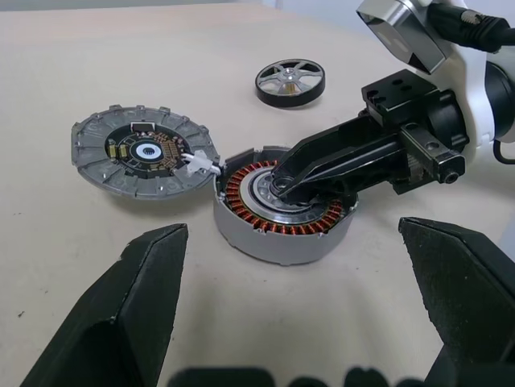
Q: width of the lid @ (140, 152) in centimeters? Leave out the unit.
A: 7.9
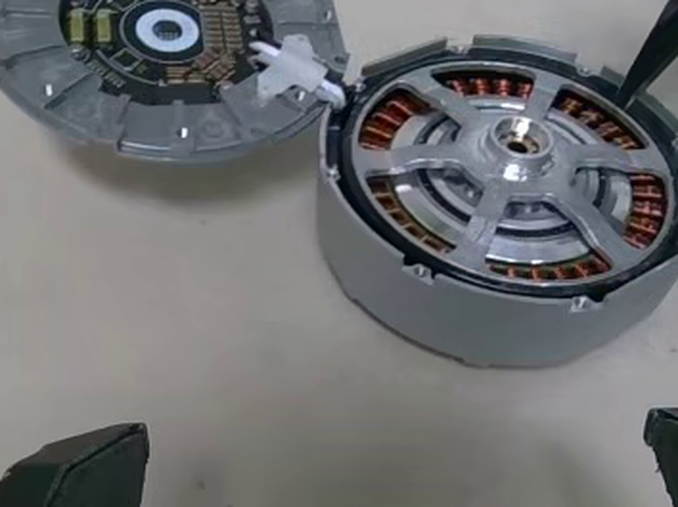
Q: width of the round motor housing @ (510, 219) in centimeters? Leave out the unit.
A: 8.5
